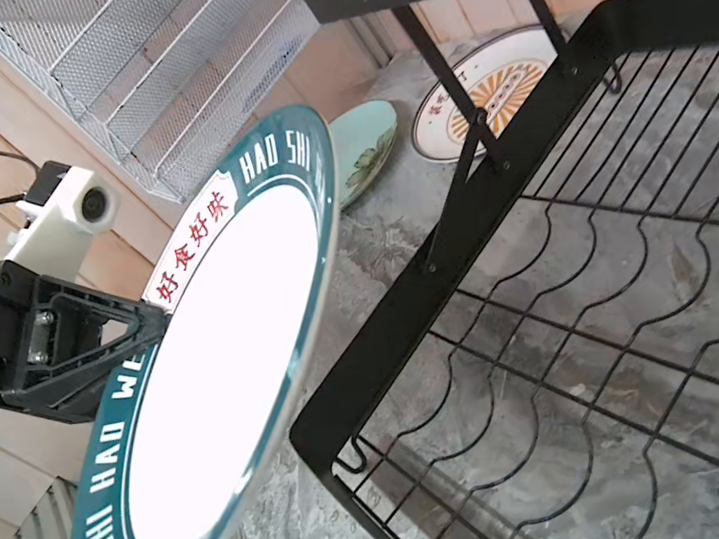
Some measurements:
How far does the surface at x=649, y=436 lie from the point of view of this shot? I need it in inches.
From the lens, the surface at x=649, y=436 is about 12.6 inches away.

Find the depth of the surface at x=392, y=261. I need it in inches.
In this image, the depth of the surface at x=392, y=261 is roughly 21.9 inches.

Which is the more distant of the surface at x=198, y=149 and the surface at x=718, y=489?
Between the surface at x=718, y=489 and the surface at x=198, y=149, the one that lies farther from the camera is the surface at x=198, y=149.

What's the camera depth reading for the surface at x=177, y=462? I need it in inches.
From the viewpoint of this photo, the surface at x=177, y=462 is 9.2 inches away.

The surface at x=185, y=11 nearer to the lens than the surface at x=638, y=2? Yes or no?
No.

